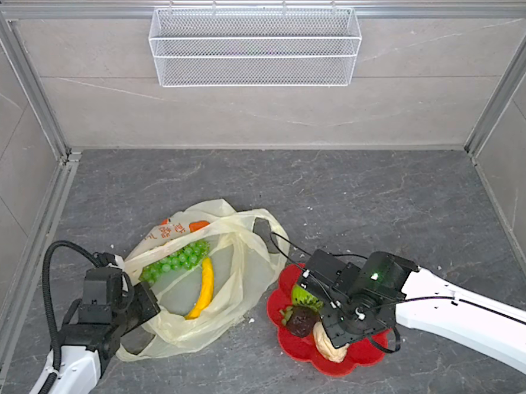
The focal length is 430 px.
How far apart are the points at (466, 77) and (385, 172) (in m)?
0.308
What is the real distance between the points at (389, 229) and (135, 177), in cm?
67.4
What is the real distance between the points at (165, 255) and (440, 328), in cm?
56.9
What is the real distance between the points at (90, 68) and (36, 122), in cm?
22.5
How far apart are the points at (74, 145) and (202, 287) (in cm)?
62.4
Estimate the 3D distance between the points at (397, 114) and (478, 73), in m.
0.213
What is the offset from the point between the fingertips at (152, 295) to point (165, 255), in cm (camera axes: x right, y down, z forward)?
2.2, -7.6, 3.0
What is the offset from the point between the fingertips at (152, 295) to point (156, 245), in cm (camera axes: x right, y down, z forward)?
0.4, -9.8, 2.8
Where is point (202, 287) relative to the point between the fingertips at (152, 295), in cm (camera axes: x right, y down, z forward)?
9.7, -0.2, 5.1
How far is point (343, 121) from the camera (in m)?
1.192
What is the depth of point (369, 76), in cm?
107.6
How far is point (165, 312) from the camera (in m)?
0.870
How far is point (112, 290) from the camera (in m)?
0.681
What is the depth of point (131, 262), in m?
0.888
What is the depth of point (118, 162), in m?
1.207
